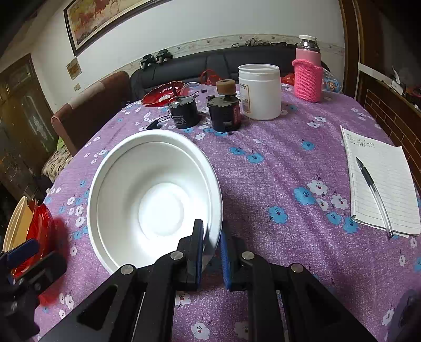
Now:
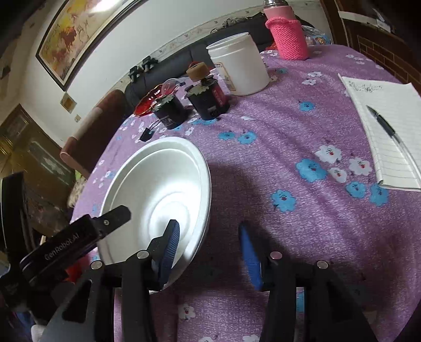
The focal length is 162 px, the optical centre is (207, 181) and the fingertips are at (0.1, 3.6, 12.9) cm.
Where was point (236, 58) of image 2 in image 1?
[262, 86]
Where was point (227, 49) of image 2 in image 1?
[258, 76]
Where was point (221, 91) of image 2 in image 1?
[239, 110]
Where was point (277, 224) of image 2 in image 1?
[271, 231]
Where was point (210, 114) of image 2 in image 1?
[224, 128]
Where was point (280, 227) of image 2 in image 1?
[273, 234]
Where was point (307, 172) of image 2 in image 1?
[301, 197]
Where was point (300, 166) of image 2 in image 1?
[297, 191]
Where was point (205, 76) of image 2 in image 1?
[231, 93]
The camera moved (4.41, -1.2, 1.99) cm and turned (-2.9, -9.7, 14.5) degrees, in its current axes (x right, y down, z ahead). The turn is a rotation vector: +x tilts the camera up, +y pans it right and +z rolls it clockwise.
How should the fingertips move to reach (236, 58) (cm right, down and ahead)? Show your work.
Match in image 1: (262, 86)
Lens distortion: large, but it mostly cancels out here
Corrected for the turn = (262, 86) rotated by (2.9, 9.7, -14.5) degrees = (267, 52)
Disparity in x = 267 - 236 = 31 px
Pixels from centre = 267 - 207 = 60 px
Depth = (focal length * move right - pixels from centre * move ahead) / disparity = (162 * 4.41 - 60 * 1.99) / 31 = (714.42 - 119.4) / 31 = 595.02 / 31 = 19.2 cm
Right of the camera ≈ 4.4 cm
Down from the camera ≈ -18.8 cm
From the fingertips = (right, down, depth) - fingertips = (4.4, -18.8, 19.2) - (0.1, 3.6, 12.9) = (4.3, -22.4, 6.3) cm
Between the fingers? no
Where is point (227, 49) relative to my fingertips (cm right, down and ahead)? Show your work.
Match in image 1: (258, 76)
Lens distortion: large, but it mostly cancels out here
Corrected for the turn = (258, 76) rotated by (2.9, 9.7, -14.5) degrees = (260, 43)
Disparity in x = 260 - 227 = 33 px
Pixels from centre = 260 - 207 = 53 px
Depth = (focal length * move right - pixels from centre * move ahead) / disparity = (162 * 4.41 - 53 * 1.99) / 33 = (714.42 - 105.47) / 33 = 608.95 / 33 = 18.5 cm
Right of the camera ≈ 3.1 cm
Down from the camera ≈ -20.3 cm
From the fingertips = (right, down, depth) - fingertips = (3.1, -20.3, 18.5) - (0.1, 3.6, 12.9) = (3.0, -23.9, 5.6) cm
Between the fingers? no
